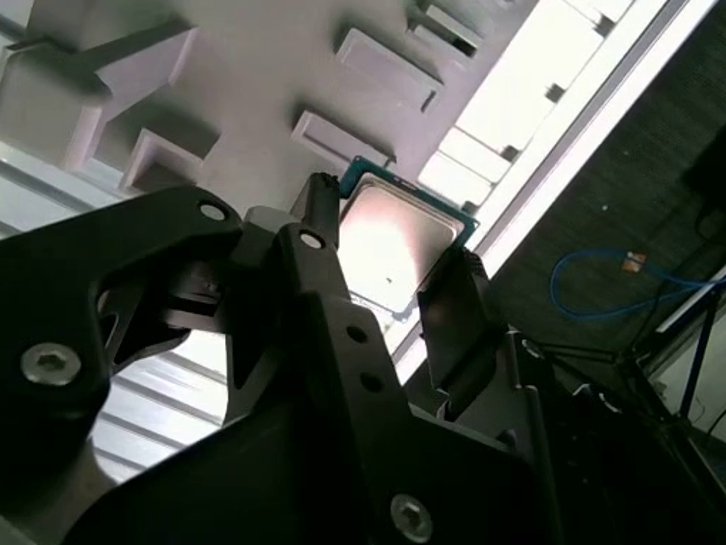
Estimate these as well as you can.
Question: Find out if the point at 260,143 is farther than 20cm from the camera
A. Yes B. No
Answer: A

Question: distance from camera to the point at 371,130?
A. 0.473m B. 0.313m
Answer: B

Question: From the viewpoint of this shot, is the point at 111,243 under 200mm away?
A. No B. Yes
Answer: B

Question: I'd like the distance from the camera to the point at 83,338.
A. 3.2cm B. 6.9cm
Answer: B

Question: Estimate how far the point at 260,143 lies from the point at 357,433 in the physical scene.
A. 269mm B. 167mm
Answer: A

